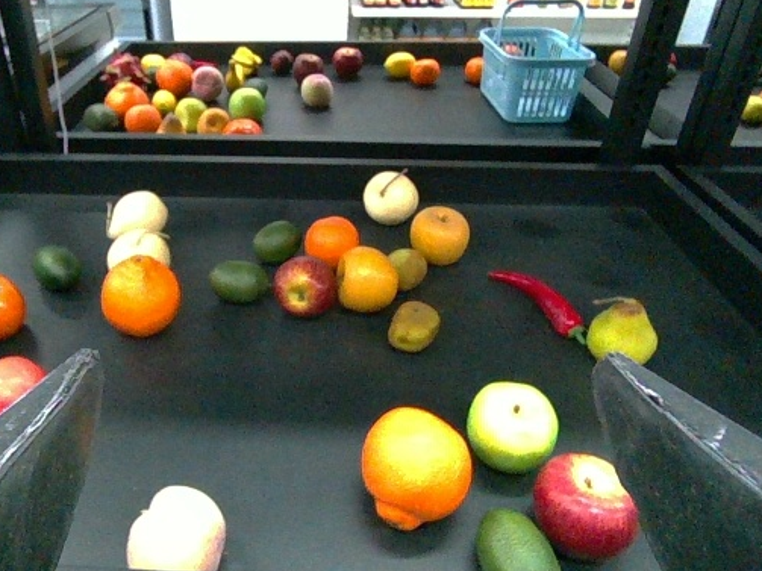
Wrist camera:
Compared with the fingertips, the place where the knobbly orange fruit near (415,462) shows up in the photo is lower.
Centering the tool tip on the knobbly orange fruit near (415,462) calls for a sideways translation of 9.3 cm right.
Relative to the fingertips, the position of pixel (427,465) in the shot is lower.
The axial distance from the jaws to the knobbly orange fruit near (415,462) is 26.7 cm.
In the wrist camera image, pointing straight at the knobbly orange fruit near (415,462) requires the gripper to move down.
